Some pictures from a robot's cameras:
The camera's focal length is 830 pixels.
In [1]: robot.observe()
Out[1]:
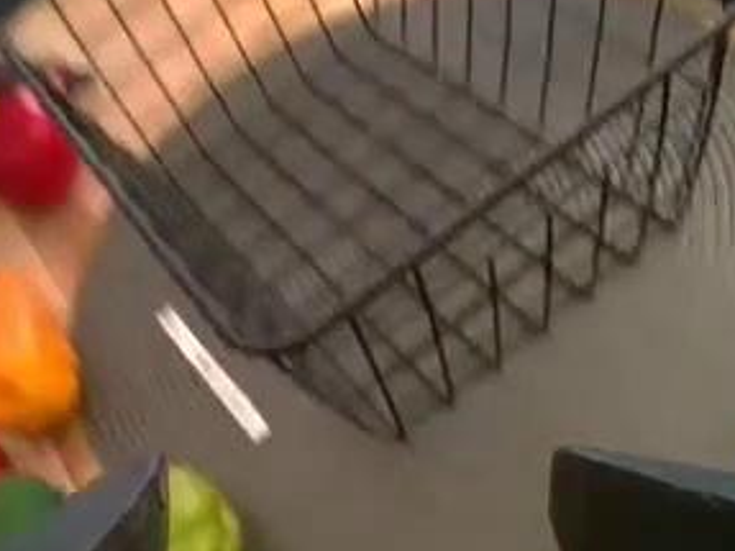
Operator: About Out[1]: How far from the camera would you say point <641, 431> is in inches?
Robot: ~13.1 inches.
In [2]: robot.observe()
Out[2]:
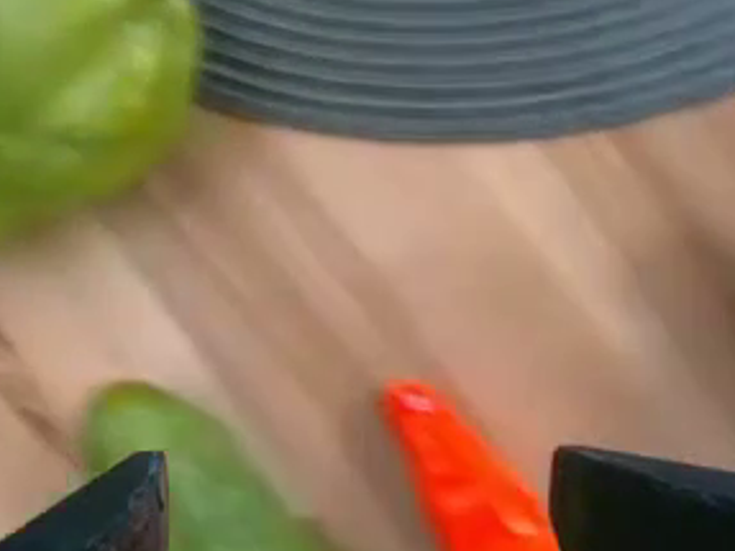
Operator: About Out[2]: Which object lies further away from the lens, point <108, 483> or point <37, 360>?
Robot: Point <37, 360>.
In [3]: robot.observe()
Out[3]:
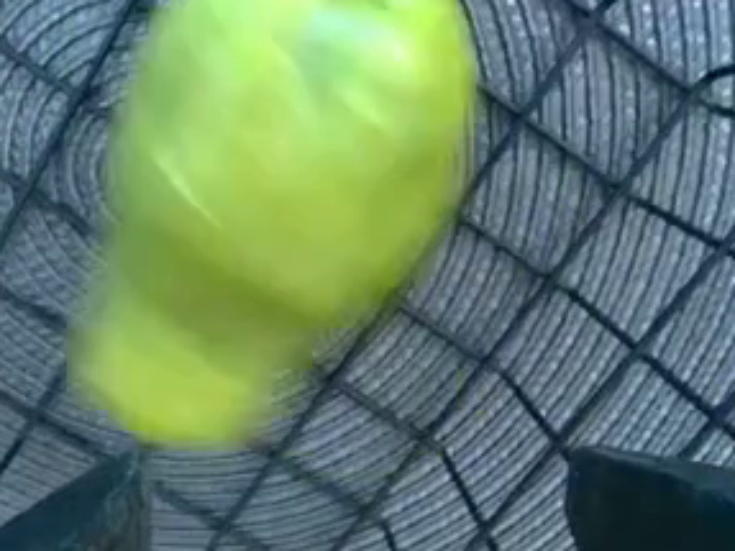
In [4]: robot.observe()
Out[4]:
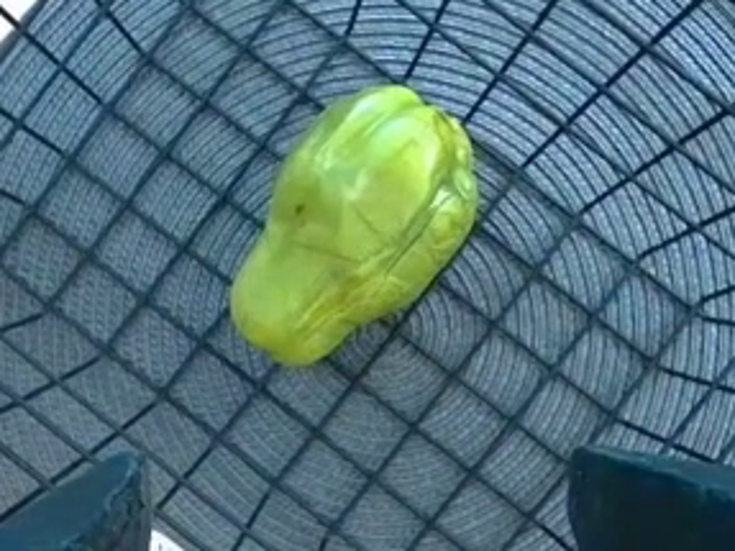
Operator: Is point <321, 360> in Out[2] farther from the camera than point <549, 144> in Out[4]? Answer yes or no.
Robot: No.
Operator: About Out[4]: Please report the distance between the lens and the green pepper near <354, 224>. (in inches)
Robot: ~10.7 inches.
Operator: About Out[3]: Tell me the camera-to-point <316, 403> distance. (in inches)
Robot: ~8.4 inches.
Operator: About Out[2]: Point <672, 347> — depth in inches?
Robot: ~8.4 inches.
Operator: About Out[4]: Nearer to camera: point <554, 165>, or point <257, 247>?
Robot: Point <257, 247>.
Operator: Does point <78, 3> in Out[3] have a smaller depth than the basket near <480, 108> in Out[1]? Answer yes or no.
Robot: Yes.
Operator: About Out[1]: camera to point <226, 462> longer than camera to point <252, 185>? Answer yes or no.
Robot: No.
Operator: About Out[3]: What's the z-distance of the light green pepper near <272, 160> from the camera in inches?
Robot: ~5.5 inches.
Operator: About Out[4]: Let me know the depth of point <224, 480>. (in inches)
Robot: ~12.7 inches.
